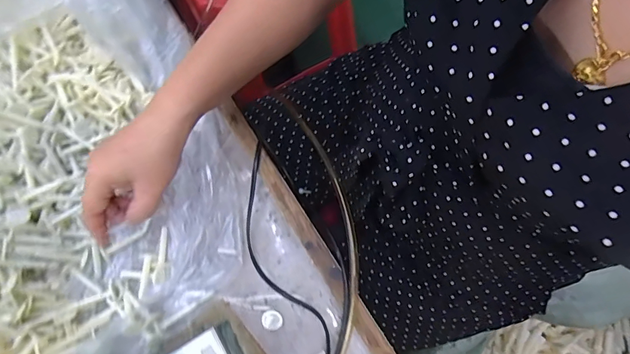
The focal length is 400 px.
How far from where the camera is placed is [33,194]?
41.0cm

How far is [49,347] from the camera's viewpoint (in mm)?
372

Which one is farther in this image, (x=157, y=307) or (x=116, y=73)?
(x=116, y=73)

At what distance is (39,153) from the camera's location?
1.402 feet

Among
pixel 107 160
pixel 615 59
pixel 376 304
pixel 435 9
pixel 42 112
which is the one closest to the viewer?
pixel 615 59

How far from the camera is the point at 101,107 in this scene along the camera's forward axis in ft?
1.451

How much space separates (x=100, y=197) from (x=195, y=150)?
4.99 inches

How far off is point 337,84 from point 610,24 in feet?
1.154

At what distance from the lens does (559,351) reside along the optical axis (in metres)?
0.799

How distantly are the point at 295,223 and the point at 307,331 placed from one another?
0.109 metres

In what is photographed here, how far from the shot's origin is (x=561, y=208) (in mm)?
193

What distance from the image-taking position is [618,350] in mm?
863

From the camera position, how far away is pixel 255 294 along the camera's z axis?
0.414 meters

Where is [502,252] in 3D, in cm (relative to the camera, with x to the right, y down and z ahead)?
(16.6, 6.6, 35.8)

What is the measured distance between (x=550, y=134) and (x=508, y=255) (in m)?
0.196

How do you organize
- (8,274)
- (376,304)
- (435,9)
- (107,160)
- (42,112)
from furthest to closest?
(376,304) → (42,112) → (8,274) → (107,160) → (435,9)

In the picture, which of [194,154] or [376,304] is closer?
[194,154]

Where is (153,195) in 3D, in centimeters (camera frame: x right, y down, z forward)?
(-14.0, 1.6, 35.2)

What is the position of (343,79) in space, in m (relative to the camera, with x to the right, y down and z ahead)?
(0.037, -0.125, 0.521)

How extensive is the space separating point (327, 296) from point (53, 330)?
26.1cm

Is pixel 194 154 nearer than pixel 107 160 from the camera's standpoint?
No

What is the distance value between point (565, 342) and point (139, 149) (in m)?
0.869

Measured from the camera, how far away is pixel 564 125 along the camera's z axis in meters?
0.194
